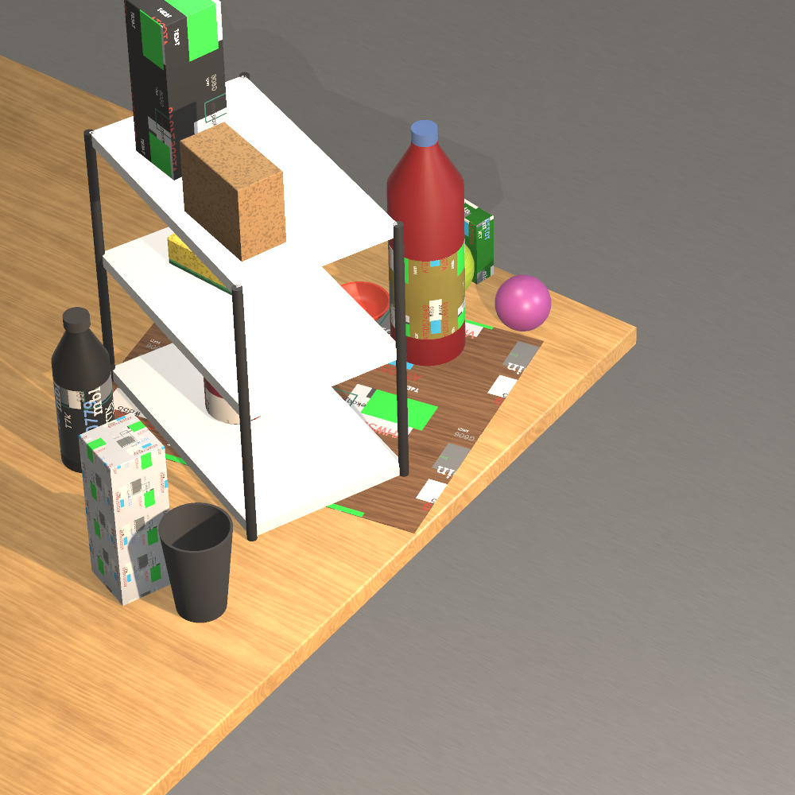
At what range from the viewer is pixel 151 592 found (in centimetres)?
397.0

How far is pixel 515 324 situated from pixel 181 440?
0.426 m

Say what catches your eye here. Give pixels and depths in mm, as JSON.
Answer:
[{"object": "bottle", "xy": [429, 248], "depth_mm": 4144}]

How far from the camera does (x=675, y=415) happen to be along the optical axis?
17.329ft

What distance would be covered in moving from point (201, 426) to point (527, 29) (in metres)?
2.032

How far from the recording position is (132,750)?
149.23 inches

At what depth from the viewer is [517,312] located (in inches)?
167.63

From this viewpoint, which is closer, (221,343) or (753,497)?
(221,343)

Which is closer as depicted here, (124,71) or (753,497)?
(753,497)

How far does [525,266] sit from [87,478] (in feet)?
5.772

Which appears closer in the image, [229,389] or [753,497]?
[229,389]

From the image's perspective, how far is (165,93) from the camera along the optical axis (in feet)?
12.721

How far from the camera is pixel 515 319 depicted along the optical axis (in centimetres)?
426.3

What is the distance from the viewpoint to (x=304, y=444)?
412.9 centimetres

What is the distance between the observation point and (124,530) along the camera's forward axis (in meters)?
3.892

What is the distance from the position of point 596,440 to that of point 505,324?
983 millimetres

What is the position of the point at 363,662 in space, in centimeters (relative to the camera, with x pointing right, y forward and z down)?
(-4.5, 490.5, 35.6)

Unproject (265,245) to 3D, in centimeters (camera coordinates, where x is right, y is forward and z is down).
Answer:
(-14.0, 384.6, -16.0)
